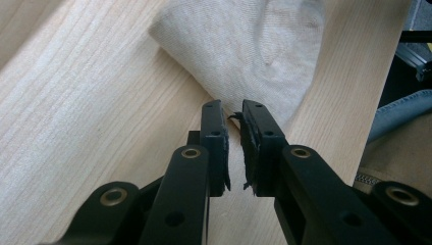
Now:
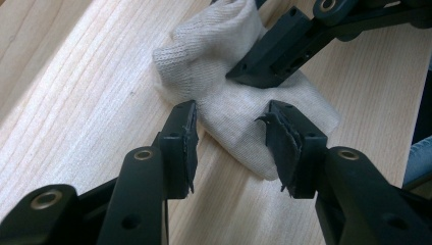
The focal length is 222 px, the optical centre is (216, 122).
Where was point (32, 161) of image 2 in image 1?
[77, 58]
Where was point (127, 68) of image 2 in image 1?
out of view
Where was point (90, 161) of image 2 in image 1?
[132, 66]
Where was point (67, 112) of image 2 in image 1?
[111, 20]
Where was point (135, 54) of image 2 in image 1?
out of view
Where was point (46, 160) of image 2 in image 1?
[91, 59]
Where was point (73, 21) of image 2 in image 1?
out of view
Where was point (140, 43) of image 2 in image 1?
out of view
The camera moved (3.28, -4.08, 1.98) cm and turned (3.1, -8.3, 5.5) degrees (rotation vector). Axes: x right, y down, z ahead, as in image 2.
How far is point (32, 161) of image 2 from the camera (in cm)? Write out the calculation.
Match in image 1: (77, 58)
Lens distortion: small
With the camera's turn undone = (77, 58) rotated by (-3.1, 8.3, -5.5) degrees = (115, 86)
Parallax in x = 115 - 32 = 83 px
Pixels from centre = 115 - 216 = -101 px
Depth = (focal length * move right - pixels from centre * move ahead) / parallax = (222 * 3.28 - (-101) * 1.98) / 83 = (728.16 - (-199.98)) / 83 = 928.14 / 83 = 11.2 cm
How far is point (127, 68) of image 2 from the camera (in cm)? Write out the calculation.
Match in image 1: out of view, so can't triangulate
Depth by eye: about 12.5 cm
